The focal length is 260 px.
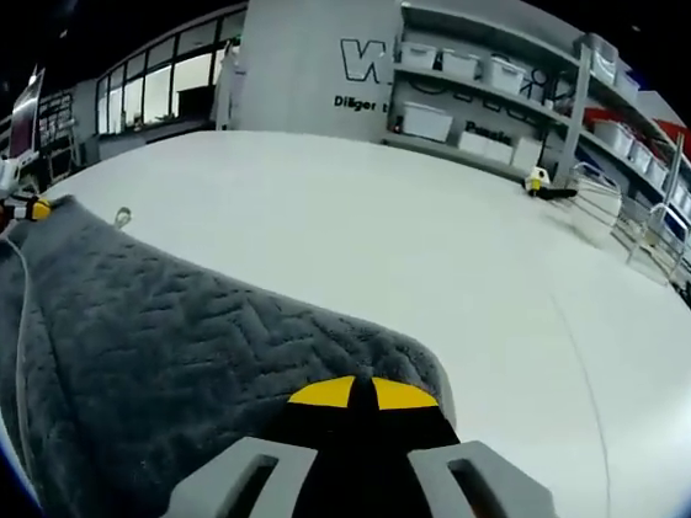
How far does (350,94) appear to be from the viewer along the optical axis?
7.234ft

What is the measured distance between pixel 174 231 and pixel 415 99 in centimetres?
249.8

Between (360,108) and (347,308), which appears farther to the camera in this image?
(360,108)

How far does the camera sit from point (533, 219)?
1.360 feet

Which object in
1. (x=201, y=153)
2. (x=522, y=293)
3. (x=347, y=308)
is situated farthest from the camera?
(x=201, y=153)

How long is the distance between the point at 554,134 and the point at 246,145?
104.84 inches

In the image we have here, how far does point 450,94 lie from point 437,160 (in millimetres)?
1816

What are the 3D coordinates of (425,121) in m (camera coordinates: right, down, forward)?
(0.630, -1.112, 1.819)

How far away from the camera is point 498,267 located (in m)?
0.24

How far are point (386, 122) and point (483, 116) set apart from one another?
95.4 centimetres

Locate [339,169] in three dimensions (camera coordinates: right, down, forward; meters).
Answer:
(-0.013, -0.169, 0.473)

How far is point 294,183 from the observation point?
1.227 ft

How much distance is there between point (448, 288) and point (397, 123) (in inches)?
85.70

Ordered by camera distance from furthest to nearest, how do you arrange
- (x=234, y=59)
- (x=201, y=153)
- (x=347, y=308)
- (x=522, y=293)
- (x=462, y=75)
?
(x=234, y=59), (x=462, y=75), (x=201, y=153), (x=522, y=293), (x=347, y=308)

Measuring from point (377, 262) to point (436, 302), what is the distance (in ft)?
0.20

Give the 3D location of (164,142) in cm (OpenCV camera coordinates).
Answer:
(-73.4, -46.8, 78.5)

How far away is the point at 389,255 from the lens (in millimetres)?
232

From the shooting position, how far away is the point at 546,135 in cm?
173.8

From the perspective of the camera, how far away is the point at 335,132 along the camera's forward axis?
2.45 m

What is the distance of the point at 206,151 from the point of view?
561 millimetres

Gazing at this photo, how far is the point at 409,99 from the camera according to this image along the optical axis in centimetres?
207.6

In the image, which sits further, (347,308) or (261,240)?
(261,240)

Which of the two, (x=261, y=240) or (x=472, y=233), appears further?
(x=472, y=233)
